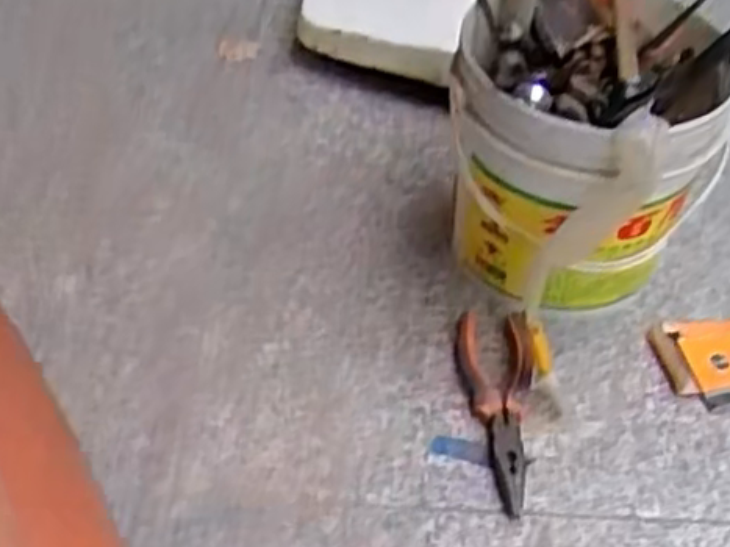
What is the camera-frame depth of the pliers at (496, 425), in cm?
73.9
